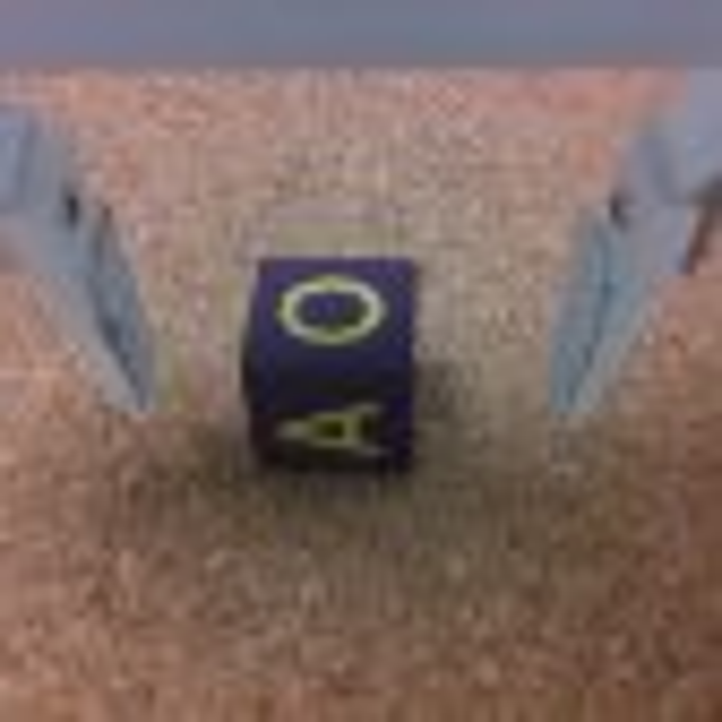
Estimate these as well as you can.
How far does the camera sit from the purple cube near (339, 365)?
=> 16.0 centimetres
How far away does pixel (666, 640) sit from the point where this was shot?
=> 16.3 centimetres
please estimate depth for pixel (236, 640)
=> 16.4 centimetres
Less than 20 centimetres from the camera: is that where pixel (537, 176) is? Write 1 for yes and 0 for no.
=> 0
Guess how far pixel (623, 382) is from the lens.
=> 20.4 centimetres
